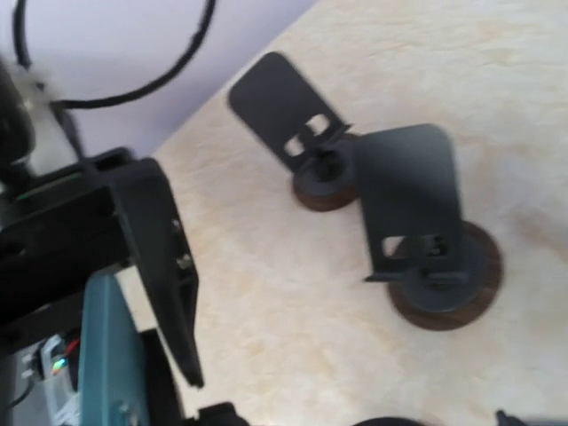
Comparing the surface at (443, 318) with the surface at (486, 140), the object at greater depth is the surface at (486, 140).
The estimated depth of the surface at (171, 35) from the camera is 627 mm.
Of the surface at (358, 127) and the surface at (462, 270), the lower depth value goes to the surface at (462, 270).
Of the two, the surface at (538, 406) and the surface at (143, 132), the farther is the surface at (143, 132).
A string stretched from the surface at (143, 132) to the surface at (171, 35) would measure 156 mm.
